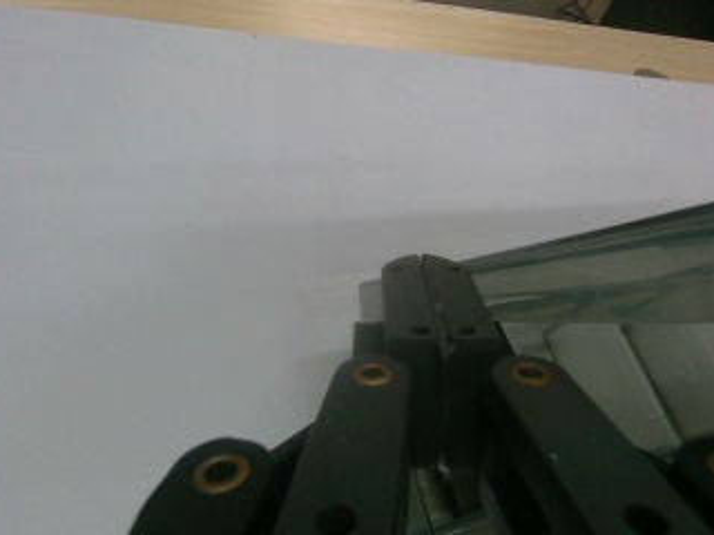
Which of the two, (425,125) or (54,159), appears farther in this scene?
(425,125)

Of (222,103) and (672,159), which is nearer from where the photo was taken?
(222,103)

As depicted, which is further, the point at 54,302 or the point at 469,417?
the point at 54,302

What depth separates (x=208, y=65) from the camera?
27.3 cm

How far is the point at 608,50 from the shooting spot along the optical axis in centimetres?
43.3

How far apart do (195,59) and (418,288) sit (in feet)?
0.768

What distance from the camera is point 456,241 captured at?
245 millimetres

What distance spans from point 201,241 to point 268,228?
3.0 cm

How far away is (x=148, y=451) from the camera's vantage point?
0.167 m

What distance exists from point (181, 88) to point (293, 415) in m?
0.183

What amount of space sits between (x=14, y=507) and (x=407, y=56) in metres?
0.305

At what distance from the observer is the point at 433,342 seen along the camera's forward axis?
8.2 cm

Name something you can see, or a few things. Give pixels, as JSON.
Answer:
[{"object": "lid", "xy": [657, 253]}]

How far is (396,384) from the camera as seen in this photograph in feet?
0.231

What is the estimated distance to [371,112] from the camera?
28.2cm

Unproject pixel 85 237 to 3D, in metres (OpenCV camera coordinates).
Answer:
(-0.112, -0.013, 0.203)

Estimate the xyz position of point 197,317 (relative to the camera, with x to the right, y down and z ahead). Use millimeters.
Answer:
(-63, 20, 195)

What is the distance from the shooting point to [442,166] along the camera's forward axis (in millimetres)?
272
